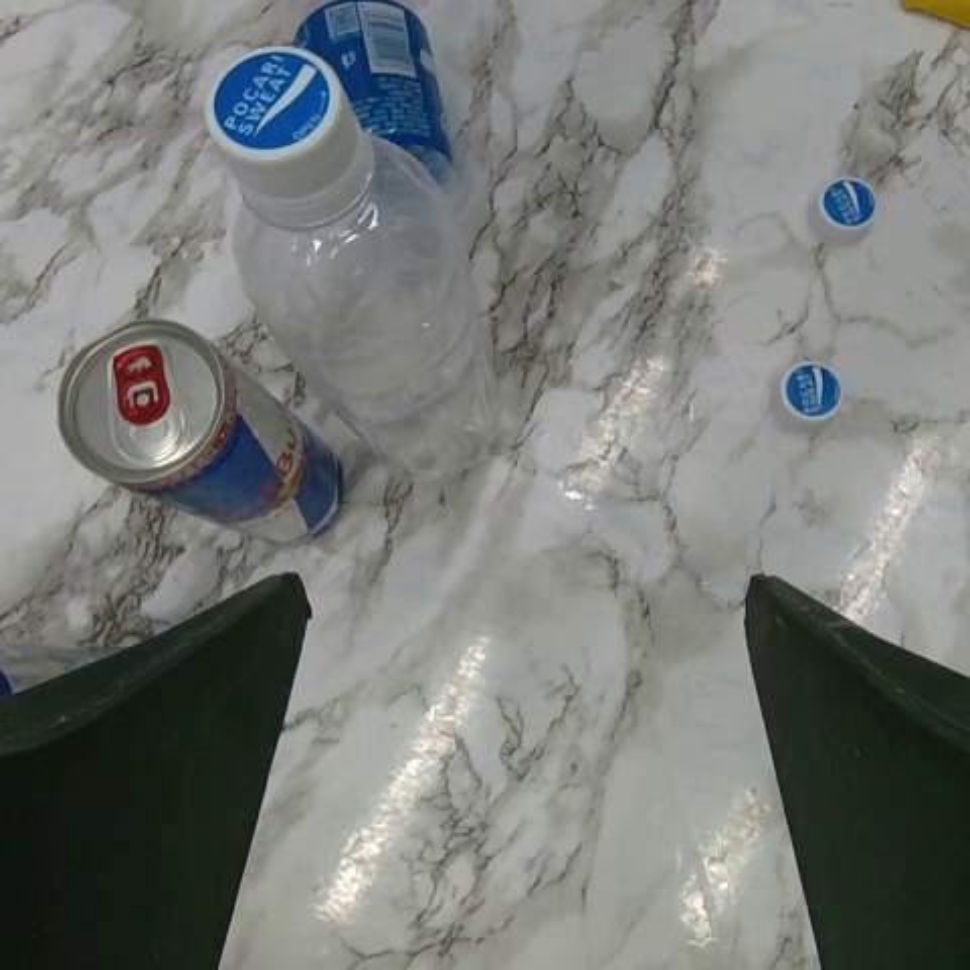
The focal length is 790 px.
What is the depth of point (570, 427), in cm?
36.9
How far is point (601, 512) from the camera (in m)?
0.360
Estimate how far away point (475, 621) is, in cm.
35.1
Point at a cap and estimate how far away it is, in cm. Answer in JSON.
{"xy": [296, 150], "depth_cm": 16.3}
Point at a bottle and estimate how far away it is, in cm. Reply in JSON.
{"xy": [350, 253], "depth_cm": 19.4}
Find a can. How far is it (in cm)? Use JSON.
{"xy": [160, 415], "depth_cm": 23.4}
